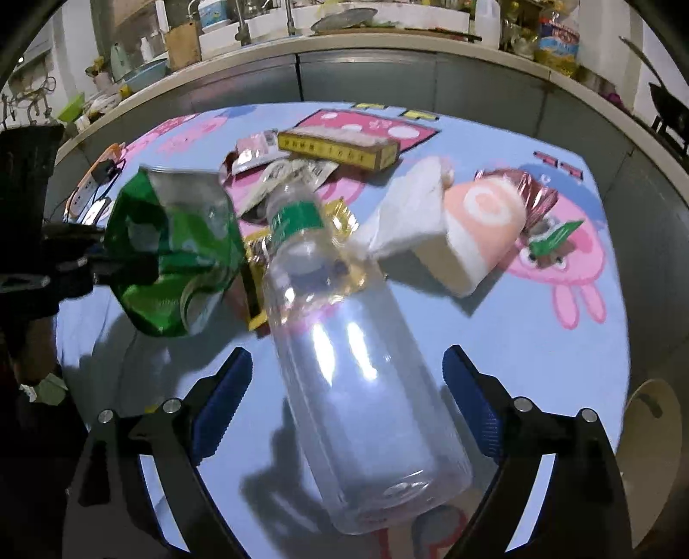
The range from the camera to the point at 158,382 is 159 millimeters.
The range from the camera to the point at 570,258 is 173 millimeters.
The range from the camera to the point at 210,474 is 122 millimeters.
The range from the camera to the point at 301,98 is 642 millimeters.
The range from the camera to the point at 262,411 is 145 millimeters.
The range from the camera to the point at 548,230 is 185 millimeters.
